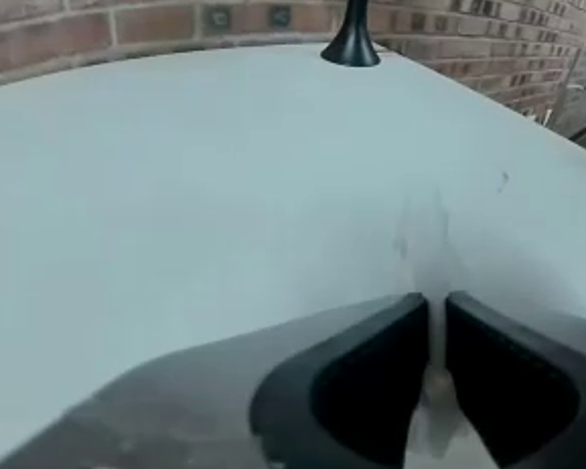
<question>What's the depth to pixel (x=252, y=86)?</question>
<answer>35.3 cm</answer>
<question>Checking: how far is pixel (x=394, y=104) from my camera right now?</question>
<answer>31.9 cm</answer>
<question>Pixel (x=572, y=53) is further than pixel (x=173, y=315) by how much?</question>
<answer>68.1 cm</answer>
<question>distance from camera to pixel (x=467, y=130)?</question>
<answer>27.5 cm</answer>
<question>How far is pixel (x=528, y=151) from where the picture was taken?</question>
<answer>24.2 cm</answer>
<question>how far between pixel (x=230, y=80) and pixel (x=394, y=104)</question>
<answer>20.5 cm</answer>
